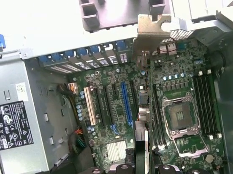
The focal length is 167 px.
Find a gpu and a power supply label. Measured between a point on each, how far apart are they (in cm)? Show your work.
Gpu: at (141, 162), depth ≈ 12.8 cm
Power supply label: at (14, 125), depth ≈ 23.7 cm
Difference across the image ≈ 17.9 cm
Depth difference = 23.7 − 12.8 = 10.9 cm
Total distance = √(difference across the image² + depth difference²) = √(17.9² + 10.9²) = 21.0 cm
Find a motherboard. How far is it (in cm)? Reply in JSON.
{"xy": [112, 104], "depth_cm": 38.3}
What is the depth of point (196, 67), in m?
0.38
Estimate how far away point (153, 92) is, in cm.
38.2
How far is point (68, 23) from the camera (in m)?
0.39
